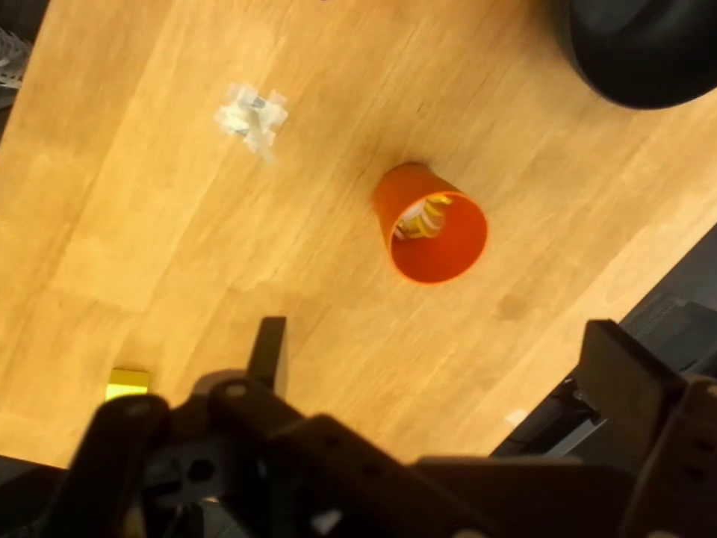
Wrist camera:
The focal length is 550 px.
What's the depth to point (55, 144)? [inches] Return JSON.
=> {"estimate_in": 15}
How far into the scene is point (404, 185), counting from the camera? [inches] Return JSON.
=> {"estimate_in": 17}
Report the depth value at point (600, 125). [inches] Return JSON.
=> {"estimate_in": 19}
quick q: point (127, 275) under 10in from the cam? Return JSON.
=> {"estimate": false}
the depth at point (671, 217)? [inches] Return JSON.
=> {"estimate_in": 22}
please estimate depth for point (302, 297)
[inches] Return JSON.
=> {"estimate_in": 20}
Work out how far point (102, 261) is from the camera's viewpoint. [inches] Return JSON.
=> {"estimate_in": 17}
